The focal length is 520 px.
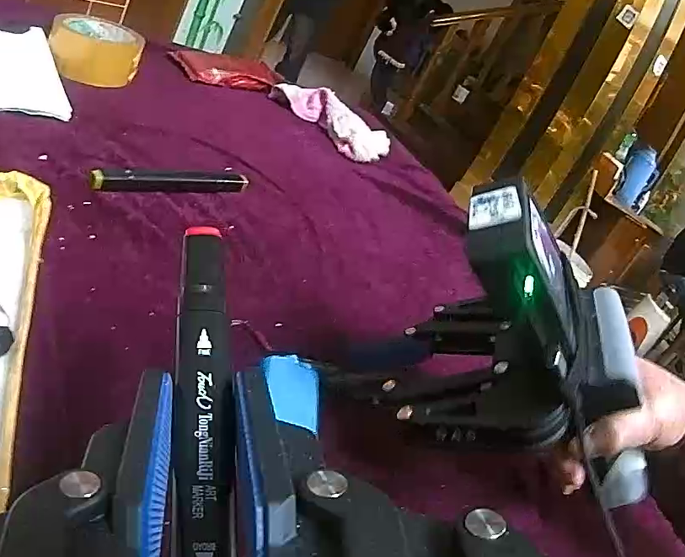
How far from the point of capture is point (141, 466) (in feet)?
0.261

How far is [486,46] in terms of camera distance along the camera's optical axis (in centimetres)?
368.5

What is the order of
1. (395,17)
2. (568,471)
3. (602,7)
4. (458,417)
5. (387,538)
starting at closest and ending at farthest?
(387,538)
(458,417)
(568,471)
(602,7)
(395,17)

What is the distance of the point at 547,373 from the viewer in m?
0.222

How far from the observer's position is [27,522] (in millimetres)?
60

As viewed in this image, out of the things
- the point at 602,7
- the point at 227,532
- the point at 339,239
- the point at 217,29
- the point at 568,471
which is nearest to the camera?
the point at 227,532

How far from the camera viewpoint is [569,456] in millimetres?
269

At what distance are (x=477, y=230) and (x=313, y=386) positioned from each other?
0.129m

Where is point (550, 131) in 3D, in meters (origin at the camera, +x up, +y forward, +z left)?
(0.650, 2.245, -1.012)

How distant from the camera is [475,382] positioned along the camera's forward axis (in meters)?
0.256

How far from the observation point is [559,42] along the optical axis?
2160 mm

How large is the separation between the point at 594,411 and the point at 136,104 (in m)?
0.486

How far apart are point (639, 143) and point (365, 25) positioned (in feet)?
10.203

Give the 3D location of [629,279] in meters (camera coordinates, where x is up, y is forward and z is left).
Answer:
(-0.031, 3.239, -2.042)

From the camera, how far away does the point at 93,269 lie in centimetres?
27.8

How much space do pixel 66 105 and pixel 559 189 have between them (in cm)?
236.6

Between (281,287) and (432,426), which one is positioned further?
(281,287)

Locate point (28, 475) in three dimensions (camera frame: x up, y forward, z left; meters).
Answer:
(-0.082, 0.169, 0.120)

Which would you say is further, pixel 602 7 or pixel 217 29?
pixel 602 7

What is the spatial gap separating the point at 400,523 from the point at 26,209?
0.259 metres

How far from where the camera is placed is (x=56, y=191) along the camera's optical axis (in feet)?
1.021

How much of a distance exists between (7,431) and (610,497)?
32.8cm

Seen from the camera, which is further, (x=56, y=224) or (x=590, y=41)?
(x=590, y=41)
